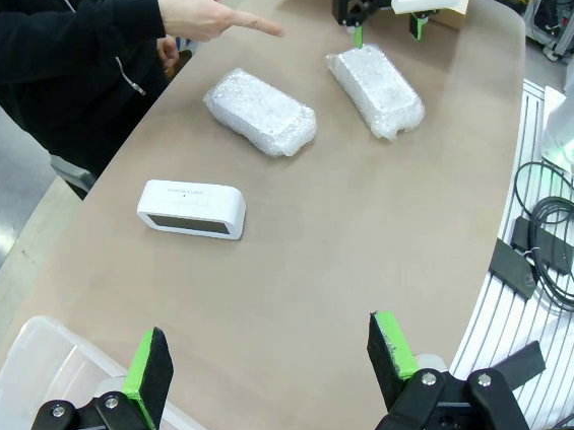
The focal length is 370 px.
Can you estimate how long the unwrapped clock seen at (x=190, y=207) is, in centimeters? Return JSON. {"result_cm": 13.8}
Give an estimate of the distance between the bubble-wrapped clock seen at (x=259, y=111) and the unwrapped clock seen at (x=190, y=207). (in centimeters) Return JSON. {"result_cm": 17.6}
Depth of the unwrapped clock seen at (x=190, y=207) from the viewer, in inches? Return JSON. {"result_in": 17.7}
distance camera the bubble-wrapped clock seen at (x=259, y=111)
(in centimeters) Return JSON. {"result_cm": 50.9}
